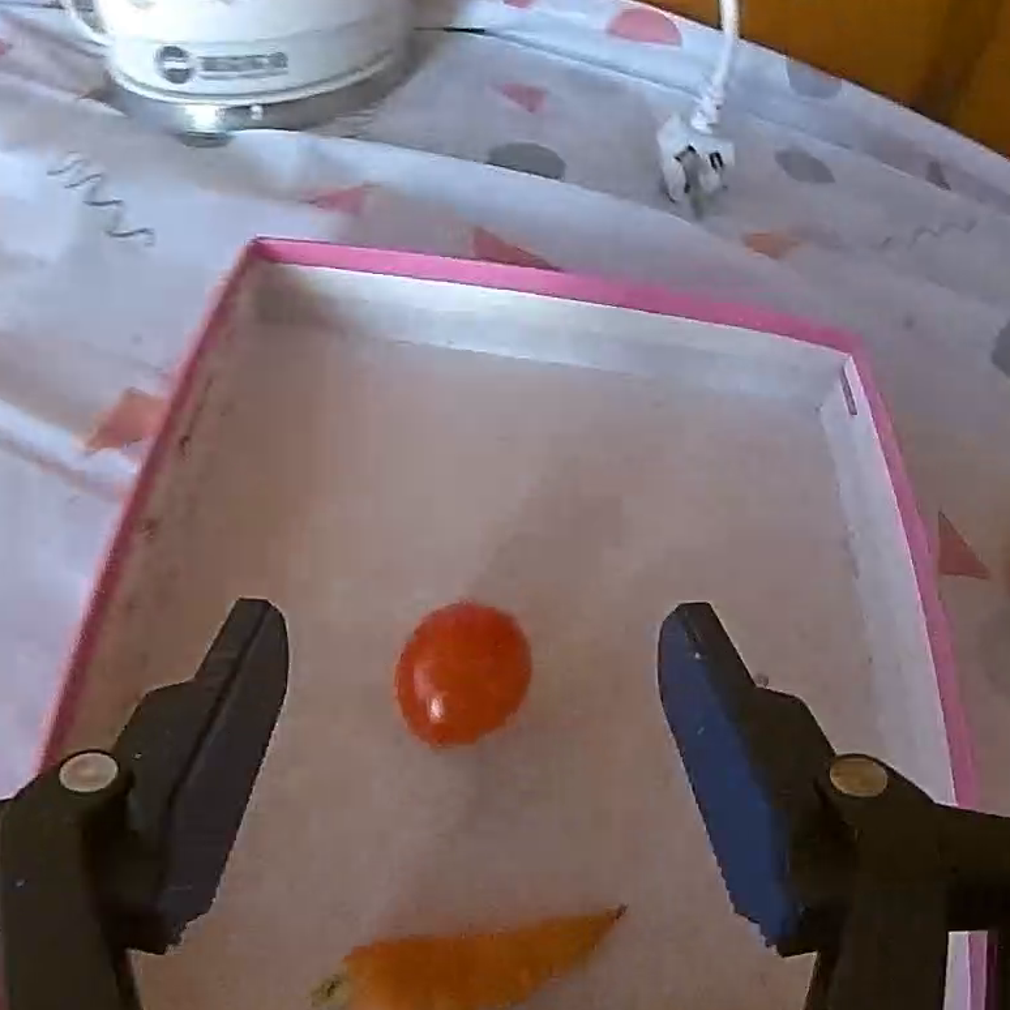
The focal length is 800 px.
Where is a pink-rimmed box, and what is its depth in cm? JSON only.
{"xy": [385, 439], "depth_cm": 21.4}
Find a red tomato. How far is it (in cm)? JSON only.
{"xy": [465, 668], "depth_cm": 13.6}
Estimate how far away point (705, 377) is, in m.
0.237
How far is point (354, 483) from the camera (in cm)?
20.4
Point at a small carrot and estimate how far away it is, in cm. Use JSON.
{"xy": [407, 987], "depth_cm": 11.2}
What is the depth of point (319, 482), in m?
0.202
